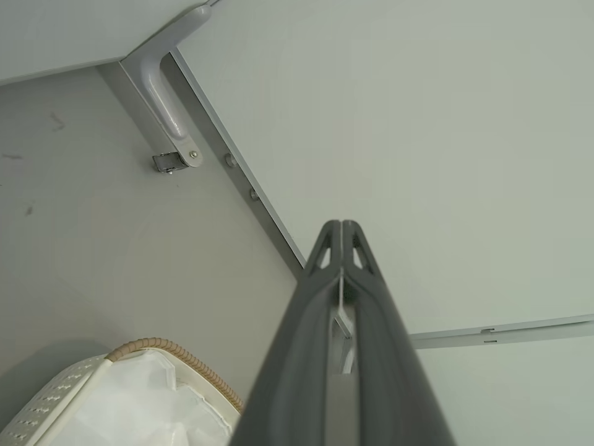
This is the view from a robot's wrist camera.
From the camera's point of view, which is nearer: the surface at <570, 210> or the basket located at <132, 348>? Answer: basket located at <132, 348>
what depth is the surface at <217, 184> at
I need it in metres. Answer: 0.725
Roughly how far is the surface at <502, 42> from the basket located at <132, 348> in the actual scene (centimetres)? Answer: 64.6
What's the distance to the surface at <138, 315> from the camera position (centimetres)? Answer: 51.5
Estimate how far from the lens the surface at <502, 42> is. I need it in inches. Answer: 16.3
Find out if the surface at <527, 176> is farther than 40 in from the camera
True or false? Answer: false
